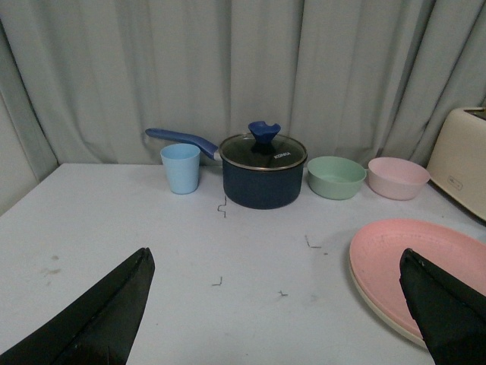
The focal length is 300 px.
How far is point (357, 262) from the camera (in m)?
0.42
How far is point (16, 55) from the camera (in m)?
0.56
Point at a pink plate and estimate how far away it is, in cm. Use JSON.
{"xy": [378, 245], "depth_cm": 47.0}
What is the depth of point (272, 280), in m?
0.43
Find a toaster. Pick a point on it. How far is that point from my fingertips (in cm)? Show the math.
Where the fingertips would meet: pixel (269, 251), depth ≈ 10.2 cm
Toaster: pixel (456, 167), depth ≈ 59.7 cm
Forward = object depth - fingertip depth = 59.7 - 10.2 = 49.5 cm
Right of the fingertips ≈ 41.7 cm
Down from the fingertips ≈ -6.0 cm
Distance = √(forward² + right² + down²) = √(49.5² + 41.7² + (-6.0)²) = 65.0 cm
